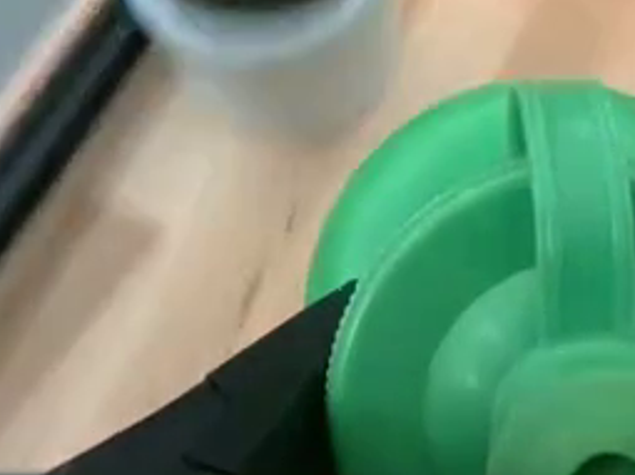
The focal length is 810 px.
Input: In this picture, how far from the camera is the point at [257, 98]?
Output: About 30.5 centimeters from the camera.
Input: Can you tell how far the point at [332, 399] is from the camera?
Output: Approximately 7.9 centimeters.
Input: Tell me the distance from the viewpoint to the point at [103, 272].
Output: It's 33.1 centimeters away.
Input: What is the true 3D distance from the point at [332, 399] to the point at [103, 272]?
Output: Around 26.5 centimeters, point to point.
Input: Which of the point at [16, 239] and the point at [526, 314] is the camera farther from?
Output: The point at [16, 239].
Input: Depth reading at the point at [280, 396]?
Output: Approximately 7.4 centimeters.
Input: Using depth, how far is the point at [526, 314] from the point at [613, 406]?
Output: The distance is about 1.2 centimeters.
